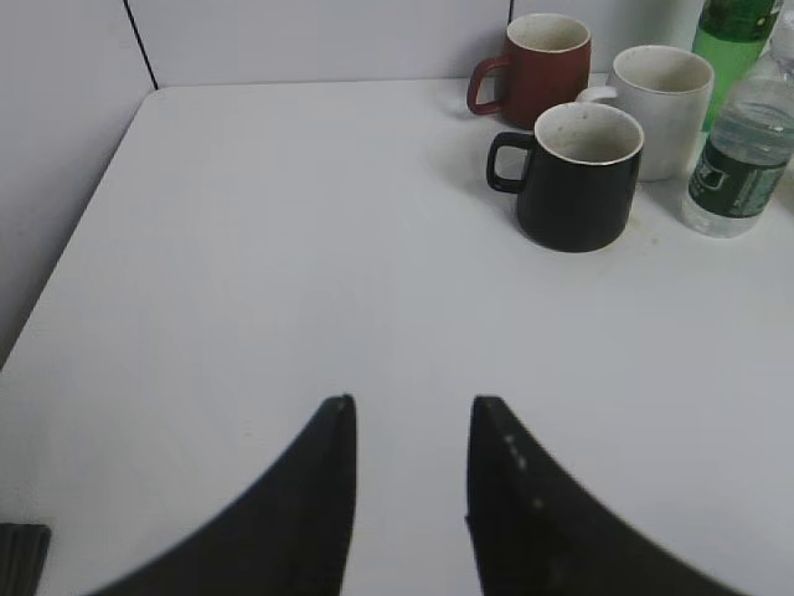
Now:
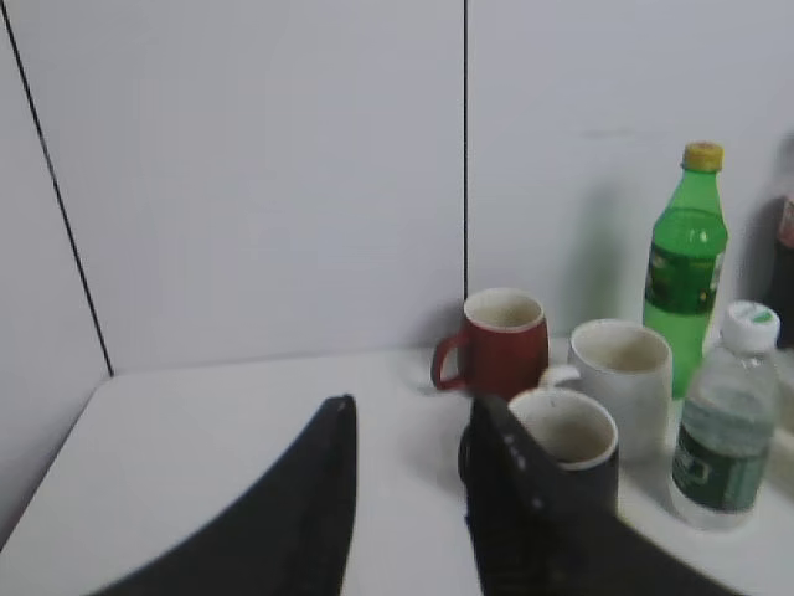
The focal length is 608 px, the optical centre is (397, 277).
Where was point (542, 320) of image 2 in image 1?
[588, 43]
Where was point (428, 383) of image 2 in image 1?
[463, 107]
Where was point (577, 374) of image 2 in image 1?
[614, 94]
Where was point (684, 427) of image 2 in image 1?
[710, 141]
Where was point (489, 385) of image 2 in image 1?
[524, 109]
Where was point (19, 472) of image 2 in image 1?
[84, 164]
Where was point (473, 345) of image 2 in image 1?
[513, 67]
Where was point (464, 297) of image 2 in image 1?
[508, 22]
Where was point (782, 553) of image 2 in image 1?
[777, 258]
